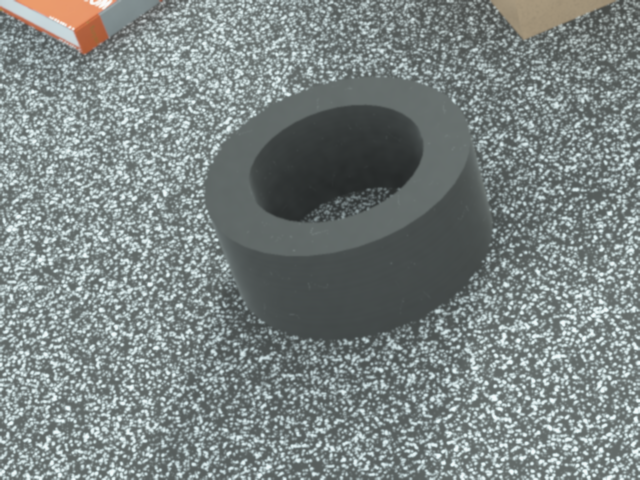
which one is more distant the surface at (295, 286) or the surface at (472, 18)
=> The surface at (472, 18) is deeper.
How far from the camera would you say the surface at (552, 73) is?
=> I'd estimate 82.6 cm.
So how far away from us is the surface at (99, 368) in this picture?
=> It's 75.4 cm away.
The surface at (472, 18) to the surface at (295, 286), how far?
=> approx 22.5 cm
